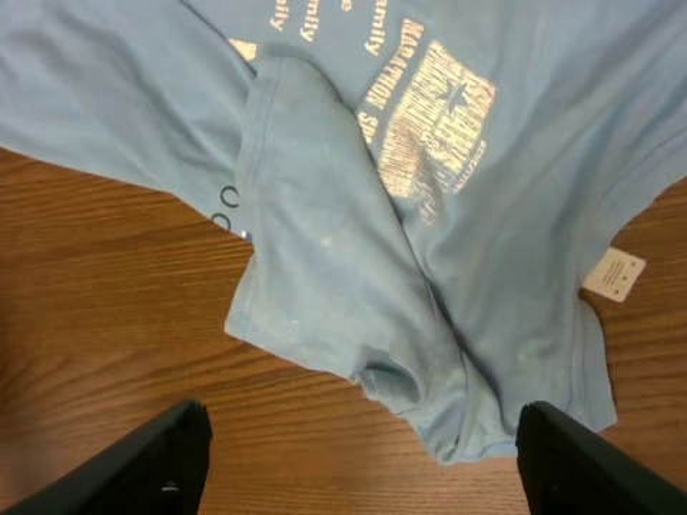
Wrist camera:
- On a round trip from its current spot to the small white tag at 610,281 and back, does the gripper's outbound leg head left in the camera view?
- no
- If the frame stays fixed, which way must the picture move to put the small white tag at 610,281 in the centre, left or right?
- left
